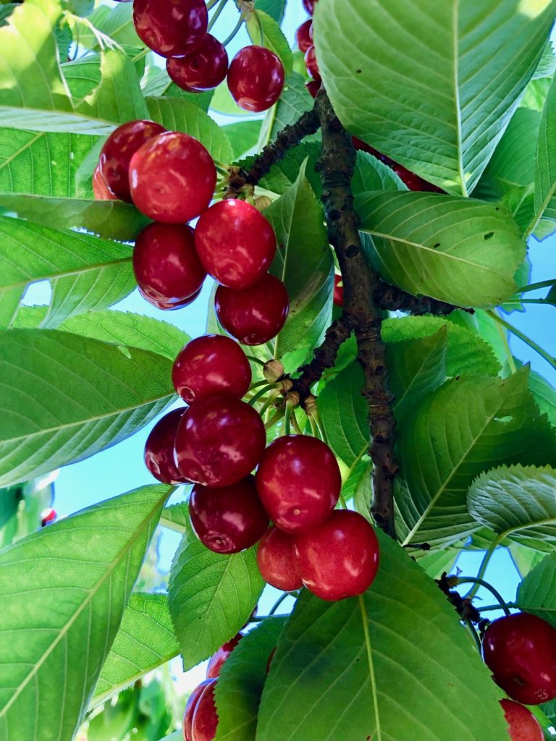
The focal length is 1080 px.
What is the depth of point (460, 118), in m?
0.292
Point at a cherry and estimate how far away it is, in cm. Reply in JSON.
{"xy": [298, 483], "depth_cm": 26.1}
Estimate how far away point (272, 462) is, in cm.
26.8
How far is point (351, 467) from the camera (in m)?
0.358
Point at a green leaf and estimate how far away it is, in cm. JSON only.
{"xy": [443, 245], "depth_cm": 29.0}
